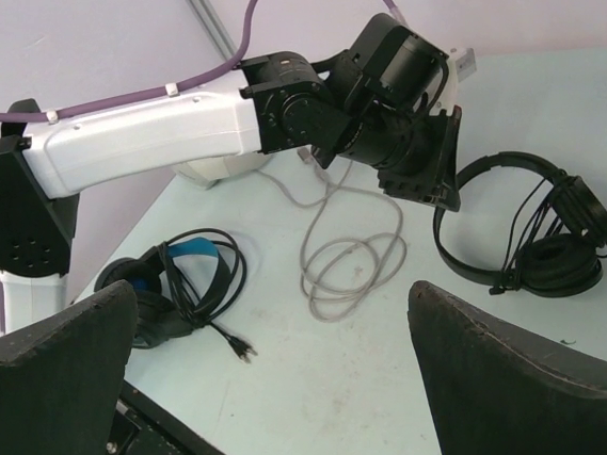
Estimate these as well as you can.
* **far object point (2, 252) vs point (290, 317):** point (290, 317)
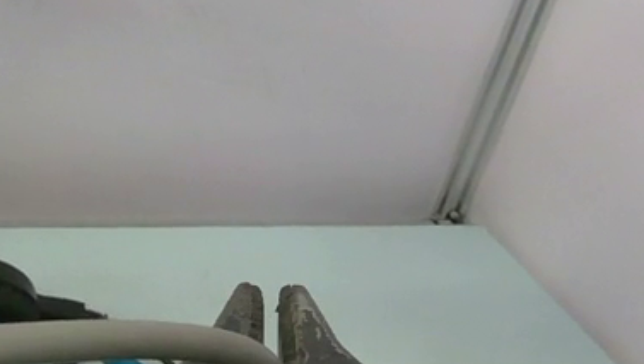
* **far object point (515, 89) vs point (267, 58):** point (515, 89)
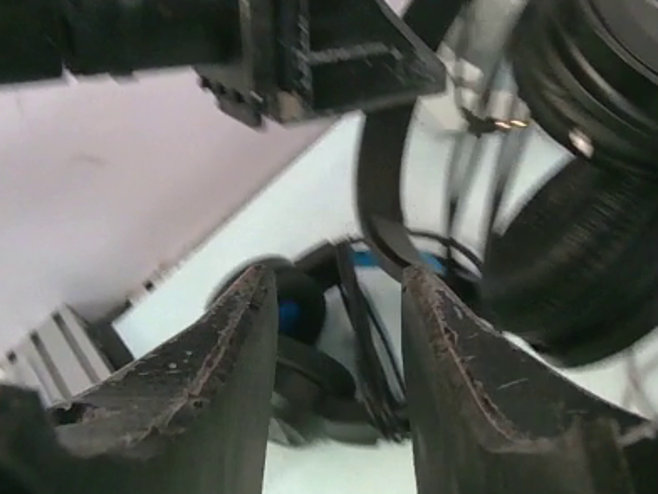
* **far object point (237, 205) vs point (279, 225):** point (237, 205)
